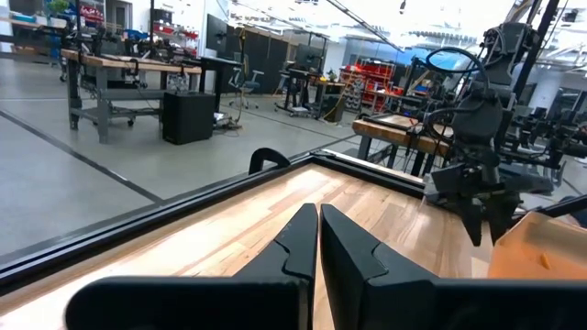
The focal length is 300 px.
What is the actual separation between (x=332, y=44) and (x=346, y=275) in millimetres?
6033

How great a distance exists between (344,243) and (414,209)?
0.629 meters

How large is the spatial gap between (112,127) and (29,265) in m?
3.805

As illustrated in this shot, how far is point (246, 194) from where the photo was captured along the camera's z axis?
22.43 inches

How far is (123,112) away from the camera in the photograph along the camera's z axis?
3221mm

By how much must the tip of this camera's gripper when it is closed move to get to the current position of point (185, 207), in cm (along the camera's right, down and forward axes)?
(-18.0, 4.3, 35.0)

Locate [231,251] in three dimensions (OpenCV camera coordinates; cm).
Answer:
(-8.6, 11.3, 39.8)

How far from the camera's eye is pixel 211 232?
431 millimetres

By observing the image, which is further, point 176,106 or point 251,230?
point 176,106

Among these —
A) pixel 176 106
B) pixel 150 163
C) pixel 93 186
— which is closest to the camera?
pixel 93 186

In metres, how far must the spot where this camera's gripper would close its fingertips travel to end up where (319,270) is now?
0.300

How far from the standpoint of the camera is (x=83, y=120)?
3.584 meters

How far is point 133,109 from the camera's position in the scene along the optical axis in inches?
130.94

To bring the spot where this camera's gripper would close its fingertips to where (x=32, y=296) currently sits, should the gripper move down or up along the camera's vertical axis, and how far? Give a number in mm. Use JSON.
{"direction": "down", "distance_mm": 104}

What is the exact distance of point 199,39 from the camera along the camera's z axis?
3.796 metres

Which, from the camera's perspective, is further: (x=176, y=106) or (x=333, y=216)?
(x=176, y=106)

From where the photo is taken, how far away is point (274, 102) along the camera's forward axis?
5.939 metres

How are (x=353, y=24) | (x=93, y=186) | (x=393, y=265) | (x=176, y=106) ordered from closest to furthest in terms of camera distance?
(x=393, y=265) < (x=93, y=186) < (x=176, y=106) < (x=353, y=24)

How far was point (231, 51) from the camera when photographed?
4.750 metres

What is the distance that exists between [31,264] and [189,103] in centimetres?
327.7

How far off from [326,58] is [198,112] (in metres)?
3.183

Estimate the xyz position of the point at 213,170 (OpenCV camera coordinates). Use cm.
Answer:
(-78.2, 3.4, 282.3)

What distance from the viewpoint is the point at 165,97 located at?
10.939ft

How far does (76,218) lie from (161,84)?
228.9 cm

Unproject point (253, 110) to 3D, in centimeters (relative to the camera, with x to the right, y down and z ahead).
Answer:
(-78.2, -106.2, 554.3)

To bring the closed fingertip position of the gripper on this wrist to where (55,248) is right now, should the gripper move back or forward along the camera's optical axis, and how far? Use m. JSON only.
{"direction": "forward", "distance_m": 0.213}

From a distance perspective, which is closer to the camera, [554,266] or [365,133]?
[554,266]
